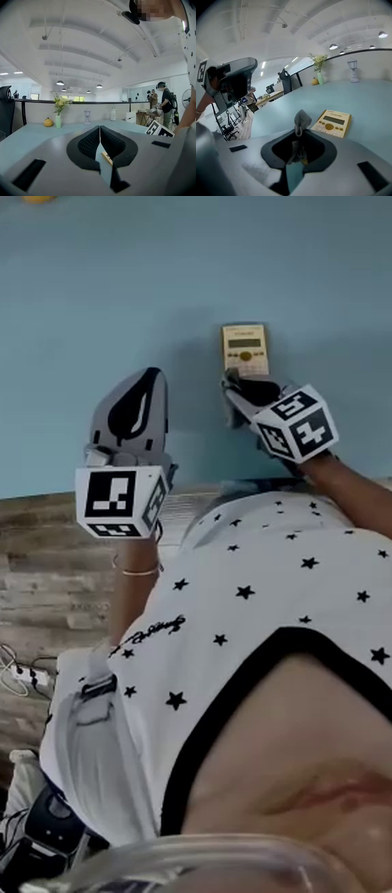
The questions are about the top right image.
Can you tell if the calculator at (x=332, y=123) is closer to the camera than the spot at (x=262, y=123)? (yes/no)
yes
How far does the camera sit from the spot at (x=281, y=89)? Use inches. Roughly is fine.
69 inches
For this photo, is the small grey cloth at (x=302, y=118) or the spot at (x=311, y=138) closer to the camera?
the spot at (x=311, y=138)
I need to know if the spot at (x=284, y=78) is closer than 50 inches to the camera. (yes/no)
yes
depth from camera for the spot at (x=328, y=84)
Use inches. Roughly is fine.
19 inches
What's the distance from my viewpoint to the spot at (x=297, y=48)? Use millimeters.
2658 millimeters
